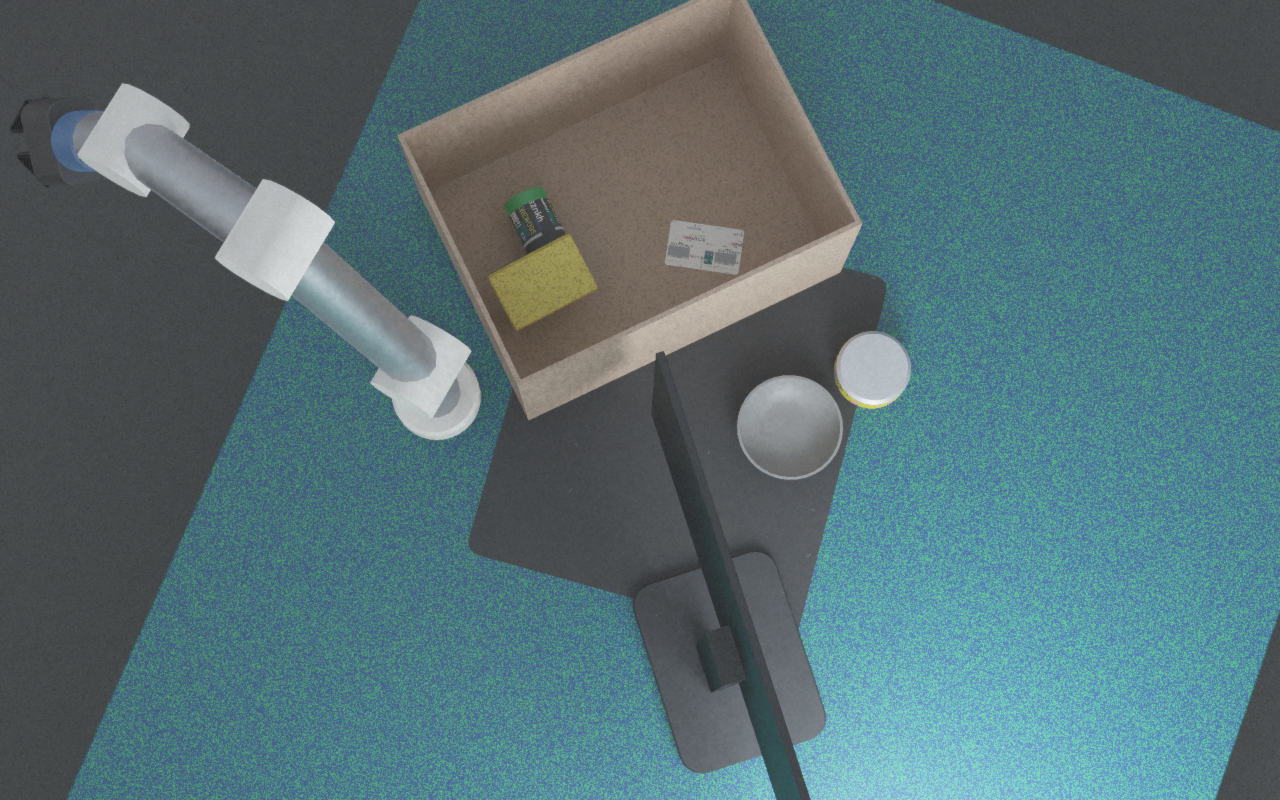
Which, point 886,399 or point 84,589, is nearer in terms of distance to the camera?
point 886,399

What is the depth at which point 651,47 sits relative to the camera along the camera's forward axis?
218.2 centimetres

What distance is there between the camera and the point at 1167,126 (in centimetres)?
232.2

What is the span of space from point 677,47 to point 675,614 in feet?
2.10

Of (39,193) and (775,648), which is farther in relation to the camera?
(39,193)

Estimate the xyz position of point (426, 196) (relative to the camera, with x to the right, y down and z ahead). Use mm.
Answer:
(-226, -215, 2082)

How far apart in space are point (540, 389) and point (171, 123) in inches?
18.90

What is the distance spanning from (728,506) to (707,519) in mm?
431

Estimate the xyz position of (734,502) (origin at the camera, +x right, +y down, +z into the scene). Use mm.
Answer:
(108, 117, 2242)

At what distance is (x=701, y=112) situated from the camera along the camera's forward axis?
231.7 cm

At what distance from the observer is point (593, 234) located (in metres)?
2.29

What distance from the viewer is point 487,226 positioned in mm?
2292

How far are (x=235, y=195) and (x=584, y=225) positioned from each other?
0.60m

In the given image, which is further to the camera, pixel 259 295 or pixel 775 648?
pixel 259 295

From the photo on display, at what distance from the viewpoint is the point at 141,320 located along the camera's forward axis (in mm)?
2964

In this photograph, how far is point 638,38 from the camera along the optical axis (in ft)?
7.00

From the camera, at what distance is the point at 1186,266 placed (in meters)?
2.29
